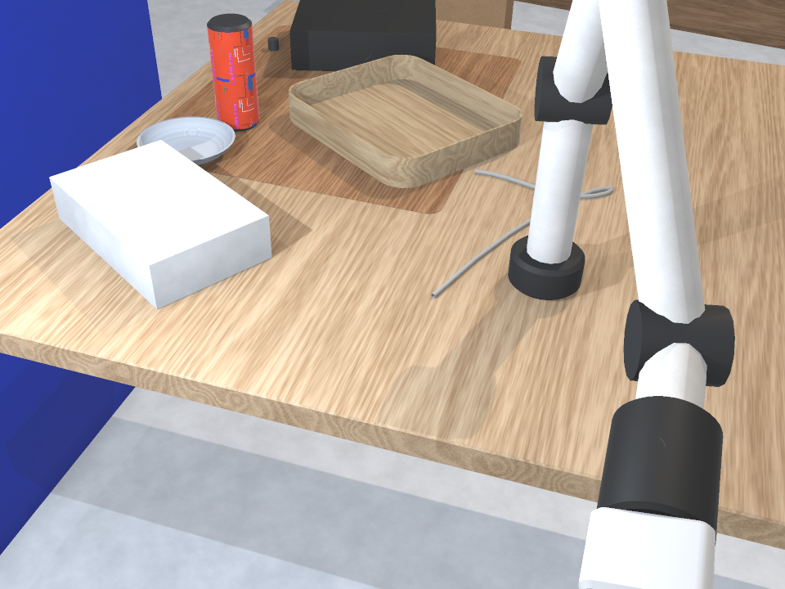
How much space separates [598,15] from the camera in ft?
1.974

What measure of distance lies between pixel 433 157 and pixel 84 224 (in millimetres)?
384

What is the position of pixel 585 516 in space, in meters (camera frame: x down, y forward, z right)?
(0.403, 1.586, 0.349)

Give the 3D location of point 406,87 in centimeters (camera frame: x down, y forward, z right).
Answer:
(-28.7, 120.9, 2.0)

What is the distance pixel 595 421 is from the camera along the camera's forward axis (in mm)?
710

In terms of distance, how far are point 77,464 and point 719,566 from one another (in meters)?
1.181

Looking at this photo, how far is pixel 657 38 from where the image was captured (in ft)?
1.782

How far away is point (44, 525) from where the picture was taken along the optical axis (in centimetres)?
154.6

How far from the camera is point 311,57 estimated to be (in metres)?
1.242

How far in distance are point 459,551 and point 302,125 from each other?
2.670 ft

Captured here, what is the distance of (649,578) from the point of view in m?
0.447

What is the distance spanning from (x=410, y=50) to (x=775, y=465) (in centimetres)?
78.0

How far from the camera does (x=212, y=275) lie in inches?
33.04

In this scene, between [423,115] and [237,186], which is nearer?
[237,186]

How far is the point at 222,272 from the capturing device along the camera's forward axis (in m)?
0.846

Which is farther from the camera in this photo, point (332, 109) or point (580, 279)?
point (332, 109)

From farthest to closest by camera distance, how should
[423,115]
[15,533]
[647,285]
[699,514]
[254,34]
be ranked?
[15,533] > [254,34] > [423,115] > [647,285] > [699,514]

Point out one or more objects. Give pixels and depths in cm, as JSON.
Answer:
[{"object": "bowl", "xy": [191, 137], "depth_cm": 107.5}, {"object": "box", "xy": [361, 32], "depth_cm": 121.8}]
